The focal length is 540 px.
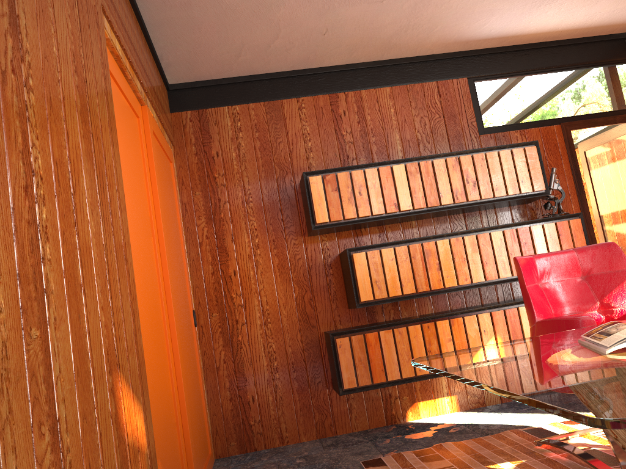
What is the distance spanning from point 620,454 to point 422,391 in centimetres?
171

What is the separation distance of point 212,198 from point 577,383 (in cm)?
299

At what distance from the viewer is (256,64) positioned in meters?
3.75

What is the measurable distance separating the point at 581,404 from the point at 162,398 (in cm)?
184

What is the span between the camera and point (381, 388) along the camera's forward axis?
11.2 feet

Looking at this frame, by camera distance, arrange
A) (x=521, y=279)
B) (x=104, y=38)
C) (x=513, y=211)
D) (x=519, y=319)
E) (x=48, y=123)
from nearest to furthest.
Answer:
(x=48, y=123), (x=104, y=38), (x=521, y=279), (x=519, y=319), (x=513, y=211)

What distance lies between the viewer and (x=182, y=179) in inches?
149

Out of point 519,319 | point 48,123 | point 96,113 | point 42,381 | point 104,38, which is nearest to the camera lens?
point 42,381

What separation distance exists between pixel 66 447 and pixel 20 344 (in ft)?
0.88

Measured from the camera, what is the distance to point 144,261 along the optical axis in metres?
2.41

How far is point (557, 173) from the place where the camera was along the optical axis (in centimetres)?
405

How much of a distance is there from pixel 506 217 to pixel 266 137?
183cm

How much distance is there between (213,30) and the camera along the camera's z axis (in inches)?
127

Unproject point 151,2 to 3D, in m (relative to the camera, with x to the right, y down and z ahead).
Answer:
(-0.85, -1.22, 2.85)

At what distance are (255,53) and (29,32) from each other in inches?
98.8

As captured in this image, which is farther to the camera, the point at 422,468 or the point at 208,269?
the point at 208,269

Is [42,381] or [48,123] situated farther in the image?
[48,123]

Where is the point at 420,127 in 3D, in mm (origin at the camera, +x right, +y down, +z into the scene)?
(791, -791, 3998)

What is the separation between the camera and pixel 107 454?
132cm

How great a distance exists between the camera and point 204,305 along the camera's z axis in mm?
3664

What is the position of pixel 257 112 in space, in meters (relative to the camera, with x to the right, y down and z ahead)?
(-0.40, -0.88, 3.89)

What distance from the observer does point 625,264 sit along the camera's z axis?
2.70m

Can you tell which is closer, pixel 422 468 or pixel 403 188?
pixel 422 468
